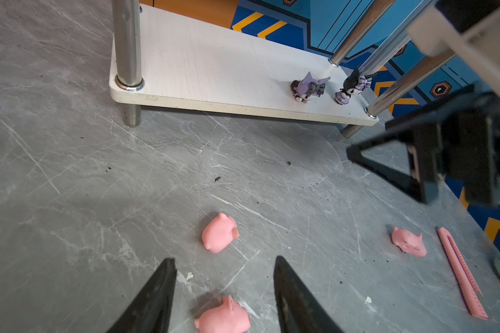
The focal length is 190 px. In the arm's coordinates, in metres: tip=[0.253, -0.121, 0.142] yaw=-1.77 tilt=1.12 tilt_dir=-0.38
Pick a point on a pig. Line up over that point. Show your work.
Pig: pixel (224, 316)
Where the gripper would land: (176, 287)
Gap right in the picture: about 0.041 m
Gap up in the picture: about -0.021 m
Picture right, in the arm's axes = (cos(yaw), sin(yaw)) = (cos(-1.77), sin(-1.77)) = (-0.198, -0.980)
Picture up, in the arm's axes = (-sin(yaw), cos(yaw)) = (0.980, -0.198)
Move = gap right * picture right + gap up * picture up = 0.041 * (-0.198, -0.980) + (-0.021) * (0.980, -0.198) = (-0.029, -0.036) m
Target = tip + move = (0.253, -0.121) + (-0.029, -0.036) = (0.224, -0.157) m
Length of the move = sqrt((-0.029)^2 + (-0.036)^2) = 0.046 m
Lined up before moving (within 0.02 m)? 0.046 >= 0.02, so no
